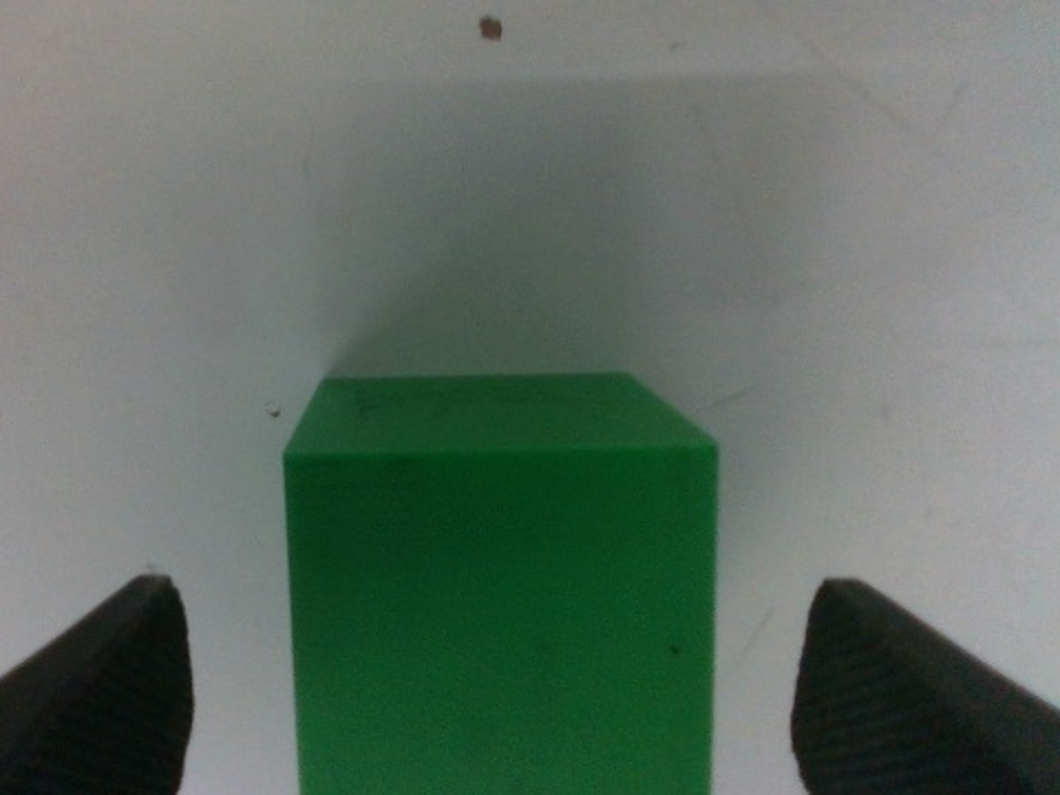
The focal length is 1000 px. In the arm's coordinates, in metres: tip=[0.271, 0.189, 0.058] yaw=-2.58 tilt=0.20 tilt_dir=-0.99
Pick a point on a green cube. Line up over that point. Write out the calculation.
Green cube: at (504, 495)
Where the gripper would land: (493, 658)
Gap right in the image: about 0.001 m
Gap up in the image: about 0.020 m
Image right, in the arm's axes = (cos(yaw), sin(yaw)) = (cos(-2.58), sin(-2.58)) = (-0.846, -0.533)
Image up, in the arm's axes = (-sin(yaw), cos(yaw)) = (0.533, -0.846)
Move = gap right * image right + gap up * image up = 0.001 * (-0.846, -0.533) + 0.020 * (0.533, -0.846) = (0.010, -0.017) m
Target = tip + move = (0.271, 0.189) + (0.010, -0.017) = (0.281, 0.172) m
Distance to move = sqrt(0.010^2 + (-0.017)^2) = 0.01972 m
Already lined up (within 0.02 m)? 0.01972 < 0.02, so yes
